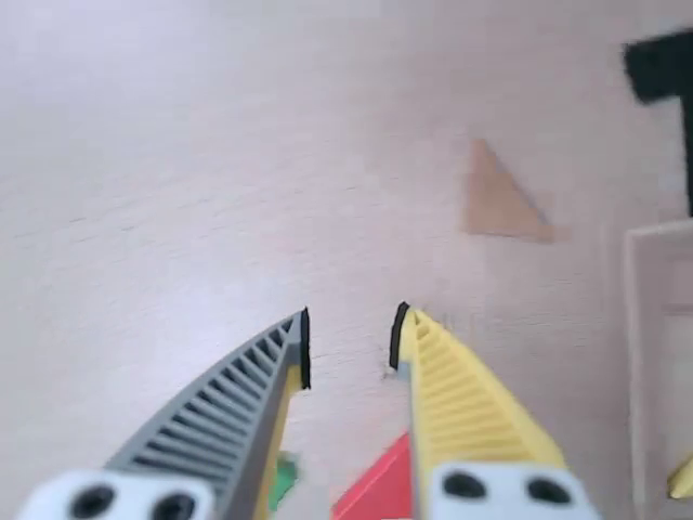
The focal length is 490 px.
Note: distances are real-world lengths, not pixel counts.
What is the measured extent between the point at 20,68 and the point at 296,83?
0.095 metres

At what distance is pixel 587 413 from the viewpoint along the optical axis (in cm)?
19.7

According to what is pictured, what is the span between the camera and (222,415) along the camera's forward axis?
0.089m

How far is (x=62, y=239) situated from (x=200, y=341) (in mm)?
65

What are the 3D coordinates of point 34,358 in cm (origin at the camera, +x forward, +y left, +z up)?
(20.5, 12.5, -4.3)

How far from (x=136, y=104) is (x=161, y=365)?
0.103 m

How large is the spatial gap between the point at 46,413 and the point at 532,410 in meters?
0.204

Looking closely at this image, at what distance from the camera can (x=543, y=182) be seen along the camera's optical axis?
0.170 m

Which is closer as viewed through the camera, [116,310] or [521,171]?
[521,171]

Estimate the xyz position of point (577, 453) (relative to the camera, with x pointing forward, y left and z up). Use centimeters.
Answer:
(20.3, -10.0, -8.2)

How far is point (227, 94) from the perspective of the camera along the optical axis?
0.168 m

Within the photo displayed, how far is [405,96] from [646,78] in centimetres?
7.6

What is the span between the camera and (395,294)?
0.614ft

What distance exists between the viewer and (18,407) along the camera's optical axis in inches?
8.38

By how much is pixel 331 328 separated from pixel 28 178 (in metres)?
0.125

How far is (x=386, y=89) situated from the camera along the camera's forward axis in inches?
6.46

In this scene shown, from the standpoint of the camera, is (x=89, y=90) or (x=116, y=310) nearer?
(x=89, y=90)

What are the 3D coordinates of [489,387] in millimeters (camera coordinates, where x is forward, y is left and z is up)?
(99, -31, -27)

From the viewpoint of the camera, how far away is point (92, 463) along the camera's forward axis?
21.9 centimetres

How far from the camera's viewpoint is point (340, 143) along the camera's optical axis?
171mm
